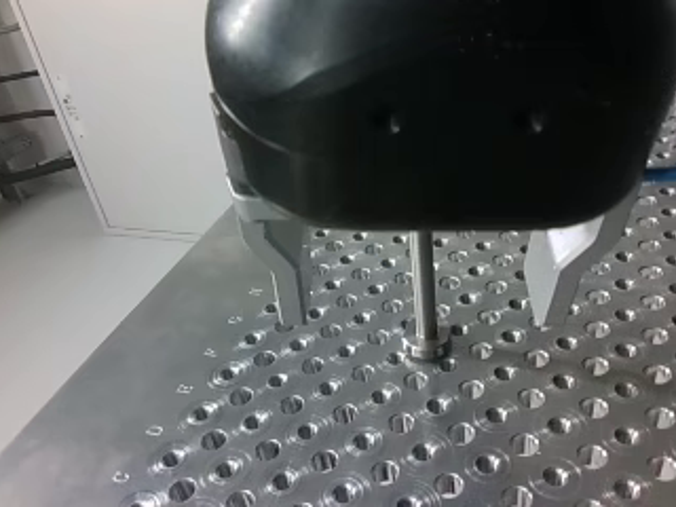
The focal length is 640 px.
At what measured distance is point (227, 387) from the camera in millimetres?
239

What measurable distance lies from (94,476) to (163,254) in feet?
4.890

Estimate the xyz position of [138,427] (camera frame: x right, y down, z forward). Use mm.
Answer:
(-70, 61, 228)

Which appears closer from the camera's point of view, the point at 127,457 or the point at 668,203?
the point at 127,457

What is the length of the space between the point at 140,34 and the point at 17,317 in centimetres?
69.8

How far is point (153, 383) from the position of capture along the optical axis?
0.246m

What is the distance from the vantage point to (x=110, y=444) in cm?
22.3

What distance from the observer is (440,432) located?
0.208m

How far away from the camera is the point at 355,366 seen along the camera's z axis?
0.239 meters

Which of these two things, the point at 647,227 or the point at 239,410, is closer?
the point at 239,410

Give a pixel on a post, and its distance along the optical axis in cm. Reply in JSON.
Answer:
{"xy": [425, 254], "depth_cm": 21.8}

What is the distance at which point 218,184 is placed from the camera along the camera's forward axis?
156.6 cm

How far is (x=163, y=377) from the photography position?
0.249 m

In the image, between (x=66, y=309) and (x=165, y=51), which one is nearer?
(x=165, y=51)

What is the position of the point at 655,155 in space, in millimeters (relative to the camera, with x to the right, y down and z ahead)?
(173, -54, 344)

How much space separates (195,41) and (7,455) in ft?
4.121

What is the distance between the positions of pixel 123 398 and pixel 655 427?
185mm

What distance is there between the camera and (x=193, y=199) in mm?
1618
